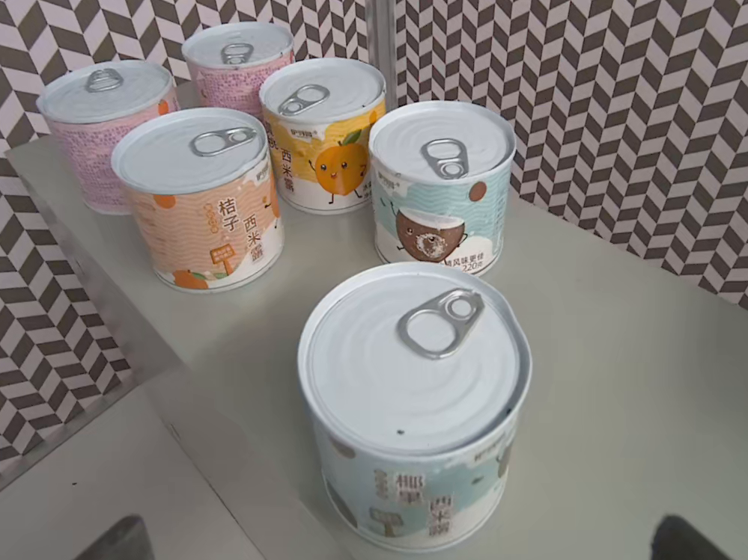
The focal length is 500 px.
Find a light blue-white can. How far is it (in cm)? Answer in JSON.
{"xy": [413, 351], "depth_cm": 16.4}
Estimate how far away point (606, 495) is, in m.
0.19
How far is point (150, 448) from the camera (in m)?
0.58
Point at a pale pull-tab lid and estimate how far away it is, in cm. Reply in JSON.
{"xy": [458, 304], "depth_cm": 17.9}
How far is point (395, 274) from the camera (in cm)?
19.1
